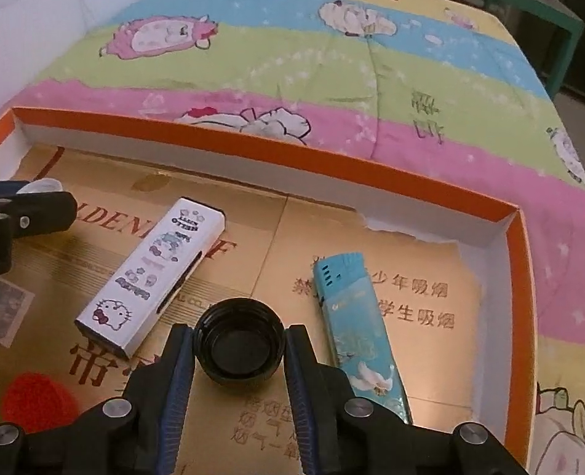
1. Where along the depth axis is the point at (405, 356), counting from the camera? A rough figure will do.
14 cm
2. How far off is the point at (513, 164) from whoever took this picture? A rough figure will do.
23 cm
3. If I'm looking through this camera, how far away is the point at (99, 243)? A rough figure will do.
17 cm
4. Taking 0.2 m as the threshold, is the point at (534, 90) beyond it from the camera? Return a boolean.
true
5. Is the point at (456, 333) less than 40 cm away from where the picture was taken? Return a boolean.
true
